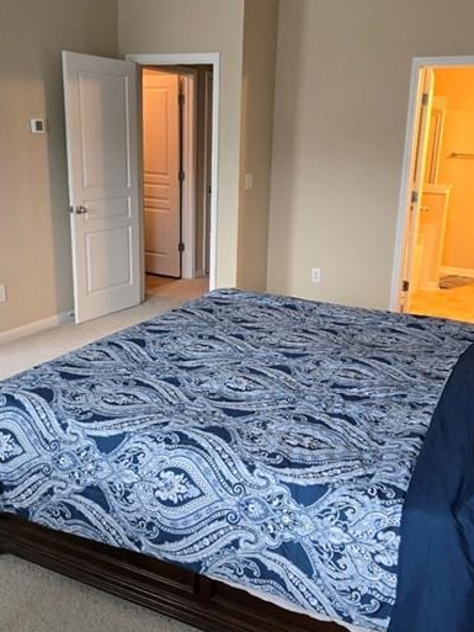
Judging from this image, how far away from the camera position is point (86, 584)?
196 centimetres

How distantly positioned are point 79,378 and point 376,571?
1.17 metres

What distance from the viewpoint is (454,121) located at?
249 inches

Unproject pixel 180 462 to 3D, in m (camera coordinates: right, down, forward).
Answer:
(-0.16, 0.40, 1.65)

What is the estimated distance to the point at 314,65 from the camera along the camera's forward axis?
180 inches

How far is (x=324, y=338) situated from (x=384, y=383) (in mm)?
547

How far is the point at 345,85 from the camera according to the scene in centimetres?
450

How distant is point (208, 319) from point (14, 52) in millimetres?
2426

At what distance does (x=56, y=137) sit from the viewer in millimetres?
4339

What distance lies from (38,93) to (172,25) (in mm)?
1159

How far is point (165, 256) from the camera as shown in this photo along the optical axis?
624 centimetres

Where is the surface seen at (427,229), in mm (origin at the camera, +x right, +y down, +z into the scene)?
(1948, -881, 6012)

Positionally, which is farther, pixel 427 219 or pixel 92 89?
pixel 427 219

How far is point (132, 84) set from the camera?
4.74 metres

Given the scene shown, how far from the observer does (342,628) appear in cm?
160

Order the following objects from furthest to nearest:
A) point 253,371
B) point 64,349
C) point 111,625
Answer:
1. point 64,349
2. point 253,371
3. point 111,625

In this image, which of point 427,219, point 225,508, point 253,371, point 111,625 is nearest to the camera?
point 225,508

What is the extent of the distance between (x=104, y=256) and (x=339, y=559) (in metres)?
3.73

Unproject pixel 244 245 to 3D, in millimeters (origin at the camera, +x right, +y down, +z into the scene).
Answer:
(60, -560, 4718)

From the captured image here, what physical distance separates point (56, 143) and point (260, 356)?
2813mm

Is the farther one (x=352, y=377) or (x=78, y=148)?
(x=78, y=148)

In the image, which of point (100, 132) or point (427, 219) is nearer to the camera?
point (100, 132)

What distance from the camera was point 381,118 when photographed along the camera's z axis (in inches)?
175
